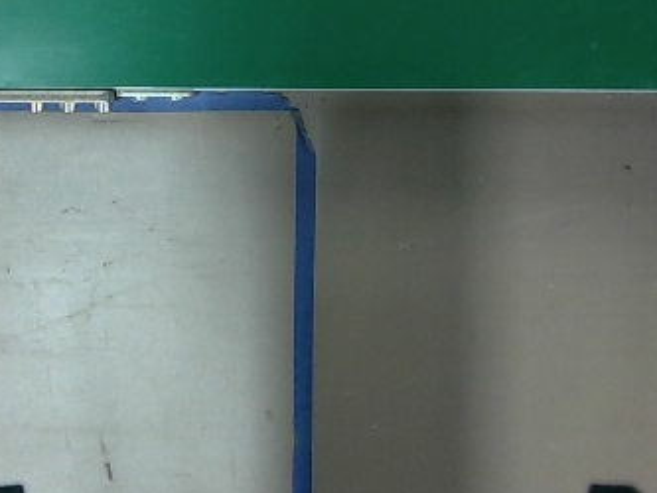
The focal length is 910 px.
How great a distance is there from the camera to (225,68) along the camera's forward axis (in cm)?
37.0

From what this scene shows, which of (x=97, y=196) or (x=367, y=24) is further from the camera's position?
(x=97, y=196)

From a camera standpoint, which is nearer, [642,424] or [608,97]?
[608,97]

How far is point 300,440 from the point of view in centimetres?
48.6

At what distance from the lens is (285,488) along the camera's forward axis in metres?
0.491

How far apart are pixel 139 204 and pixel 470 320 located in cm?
17.8

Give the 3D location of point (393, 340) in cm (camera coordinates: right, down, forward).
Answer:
(3.3, 4.7, 47.8)

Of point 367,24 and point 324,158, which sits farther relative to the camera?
point 324,158

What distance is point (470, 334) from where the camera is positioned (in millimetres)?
481

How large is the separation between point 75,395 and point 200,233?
10.7 cm

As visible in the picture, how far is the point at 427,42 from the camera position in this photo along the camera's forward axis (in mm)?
376

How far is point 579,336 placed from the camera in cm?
48.6

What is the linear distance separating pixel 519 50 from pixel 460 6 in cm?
3.0

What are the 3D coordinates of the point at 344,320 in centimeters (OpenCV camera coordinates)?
(0.8, 3.7, 47.3)

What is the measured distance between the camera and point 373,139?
17.83 inches

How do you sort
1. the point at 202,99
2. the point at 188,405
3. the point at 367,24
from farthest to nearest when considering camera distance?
the point at 188,405
the point at 202,99
the point at 367,24

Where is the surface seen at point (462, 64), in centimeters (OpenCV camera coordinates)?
(5.5, -7.5, 37.9)

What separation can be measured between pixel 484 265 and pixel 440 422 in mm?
86

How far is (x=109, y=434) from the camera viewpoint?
1.560 ft

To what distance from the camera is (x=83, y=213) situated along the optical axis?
0.448 metres

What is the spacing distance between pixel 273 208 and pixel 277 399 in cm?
10.1

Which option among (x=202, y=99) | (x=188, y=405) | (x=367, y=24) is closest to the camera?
(x=367, y=24)

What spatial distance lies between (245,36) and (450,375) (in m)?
0.214
